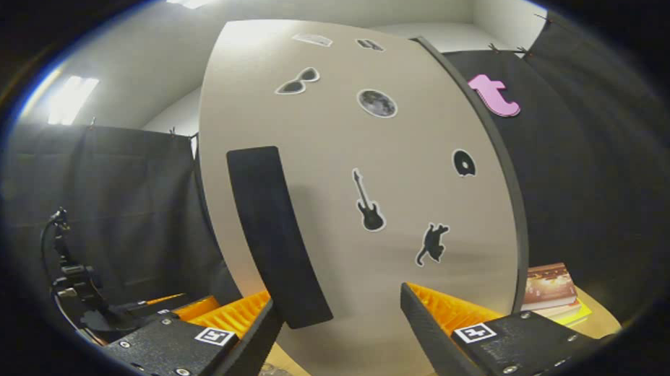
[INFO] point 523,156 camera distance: 68.3 centimetres.
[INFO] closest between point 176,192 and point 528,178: Point 528,178.
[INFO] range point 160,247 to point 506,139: 159.2 centimetres.
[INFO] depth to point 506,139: 72.2 centimetres.
